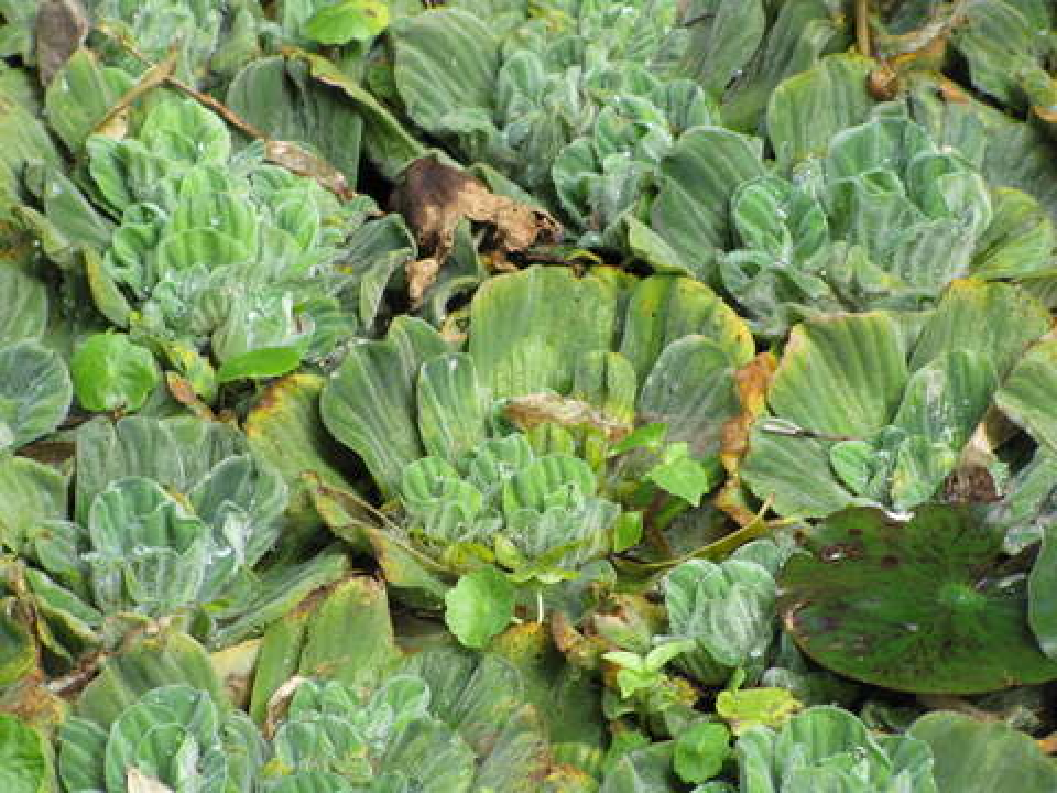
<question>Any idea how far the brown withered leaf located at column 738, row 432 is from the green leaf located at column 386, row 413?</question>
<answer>6.5 inches.</answer>
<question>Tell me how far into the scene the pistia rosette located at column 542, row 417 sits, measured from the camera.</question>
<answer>45.4 inches.</answer>
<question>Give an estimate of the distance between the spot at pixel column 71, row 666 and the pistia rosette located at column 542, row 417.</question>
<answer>9.6 inches.</answer>
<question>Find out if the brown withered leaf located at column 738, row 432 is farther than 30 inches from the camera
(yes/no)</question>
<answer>Yes.</answer>
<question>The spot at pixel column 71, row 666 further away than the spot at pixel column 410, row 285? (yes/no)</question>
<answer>No.</answer>
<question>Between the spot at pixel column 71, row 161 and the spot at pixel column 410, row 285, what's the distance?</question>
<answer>7.8 inches.</answer>
